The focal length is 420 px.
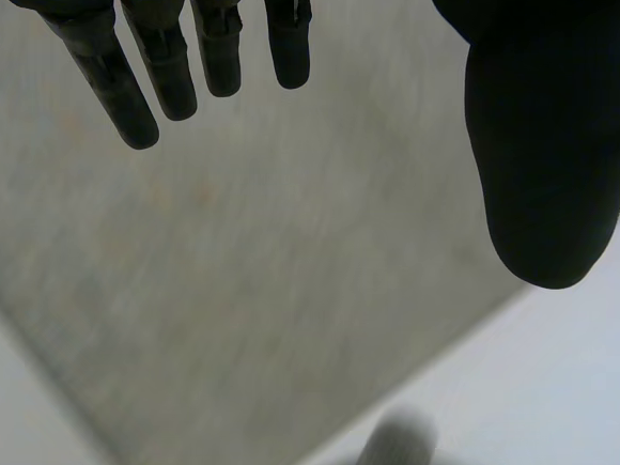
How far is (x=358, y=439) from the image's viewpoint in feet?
1.925

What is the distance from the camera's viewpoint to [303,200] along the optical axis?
62.2cm

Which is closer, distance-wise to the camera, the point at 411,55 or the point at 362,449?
the point at 362,449

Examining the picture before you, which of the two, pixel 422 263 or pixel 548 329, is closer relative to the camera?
pixel 548 329

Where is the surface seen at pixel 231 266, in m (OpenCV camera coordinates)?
(-0.114, 0.049, 0.605)

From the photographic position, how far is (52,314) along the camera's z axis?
1.859ft

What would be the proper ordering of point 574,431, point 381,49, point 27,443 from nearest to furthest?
point 574,431 → point 27,443 → point 381,49

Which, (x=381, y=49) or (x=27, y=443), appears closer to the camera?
(x=27, y=443)

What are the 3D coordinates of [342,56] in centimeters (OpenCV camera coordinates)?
(4.9, -26.7, 63.3)

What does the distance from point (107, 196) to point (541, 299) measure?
25.41 inches

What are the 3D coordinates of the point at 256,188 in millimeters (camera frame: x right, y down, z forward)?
(-79, -64, 611)

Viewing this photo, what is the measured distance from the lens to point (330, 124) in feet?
2.065

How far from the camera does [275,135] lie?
61.6 cm

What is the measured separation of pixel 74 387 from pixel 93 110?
0.387 meters

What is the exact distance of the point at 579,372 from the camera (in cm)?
45.1

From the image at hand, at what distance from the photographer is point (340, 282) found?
2.071 ft

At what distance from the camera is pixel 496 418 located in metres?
0.464

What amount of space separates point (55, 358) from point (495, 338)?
0.621 meters

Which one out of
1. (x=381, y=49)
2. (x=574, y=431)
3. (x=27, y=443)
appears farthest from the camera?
(x=381, y=49)

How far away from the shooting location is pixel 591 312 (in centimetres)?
52.9

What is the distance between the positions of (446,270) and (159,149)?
0.467 meters

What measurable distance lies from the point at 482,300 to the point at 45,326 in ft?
2.117

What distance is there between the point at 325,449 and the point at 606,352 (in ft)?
1.265
